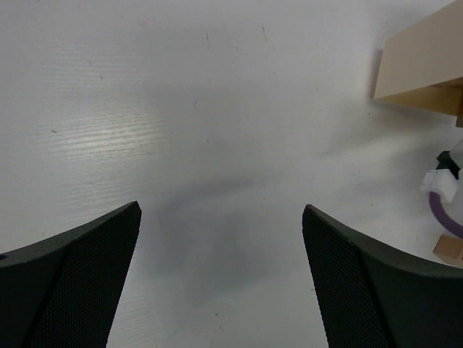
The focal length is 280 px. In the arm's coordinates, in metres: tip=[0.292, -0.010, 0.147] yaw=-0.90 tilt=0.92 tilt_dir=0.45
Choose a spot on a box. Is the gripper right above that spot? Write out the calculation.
Box: at (423, 65)
Spot straight below the gripper: (187, 194)
Gap right in the picture ≈ 0.215 m
Gap up in the picture ≈ 0.125 m
Picture right, in the arm's axes = (cos(yaw), sin(yaw)) = (cos(-0.90), sin(-0.90)) = (0.622, -0.783)
Picture up, in the arm's axes = (-sin(yaw), cos(yaw)) = (0.783, 0.622)
Move = gap right * picture right + gap up * picture up = 0.215 * (0.622, -0.783) + 0.125 * (0.783, 0.622) = (0.232, -0.091) m
Goal = tip + move = (0.292, -0.010) + (0.232, -0.091) = (0.524, -0.101) m
Distance to move = sqrt(0.232^2 + (-0.091)^2) = 0.249 m
Lined up (within 0.02 m)? 0.249 >= 0.02, so no
